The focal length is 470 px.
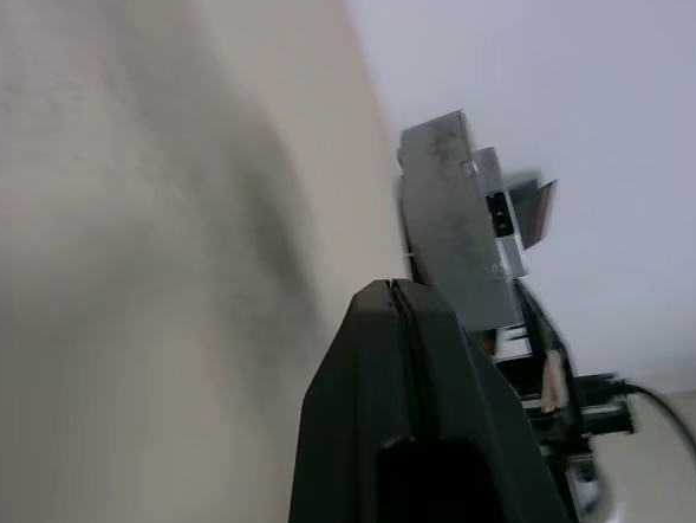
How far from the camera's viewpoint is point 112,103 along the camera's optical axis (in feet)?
0.495

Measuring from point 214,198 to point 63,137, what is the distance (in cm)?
7.9

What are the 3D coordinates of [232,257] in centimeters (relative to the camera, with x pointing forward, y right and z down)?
(20.8, -5.1, -0.2)

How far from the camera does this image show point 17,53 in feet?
0.391

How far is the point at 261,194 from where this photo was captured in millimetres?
252

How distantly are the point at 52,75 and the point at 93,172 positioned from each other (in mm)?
28

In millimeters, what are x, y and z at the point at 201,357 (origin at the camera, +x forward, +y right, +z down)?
(170, -53, 35)

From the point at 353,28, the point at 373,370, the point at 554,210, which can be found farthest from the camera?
the point at 554,210

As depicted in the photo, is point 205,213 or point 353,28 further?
point 353,28

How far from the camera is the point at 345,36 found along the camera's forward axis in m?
0.577

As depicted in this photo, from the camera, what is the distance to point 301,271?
280 mm

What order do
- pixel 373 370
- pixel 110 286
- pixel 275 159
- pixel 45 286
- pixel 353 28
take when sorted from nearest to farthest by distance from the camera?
1. pixel 373 370
2. pixel 45 286
3. pixel 110 286
4. pixel 275 159
5. pixel 353 28

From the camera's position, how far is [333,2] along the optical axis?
0.542 m

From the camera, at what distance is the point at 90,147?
0.450 ft

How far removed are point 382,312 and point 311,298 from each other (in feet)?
0.687

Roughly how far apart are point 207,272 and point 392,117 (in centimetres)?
57.2

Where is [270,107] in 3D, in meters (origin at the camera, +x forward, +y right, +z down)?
(0.284, -0.048, -0.095)

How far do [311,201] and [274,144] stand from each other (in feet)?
0.172

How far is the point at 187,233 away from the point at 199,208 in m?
0.016

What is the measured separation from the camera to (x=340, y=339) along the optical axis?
0.245 ft

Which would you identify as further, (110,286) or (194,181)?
(194,181)

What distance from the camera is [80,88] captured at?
13.8cm

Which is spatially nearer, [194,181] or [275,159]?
[194,181]
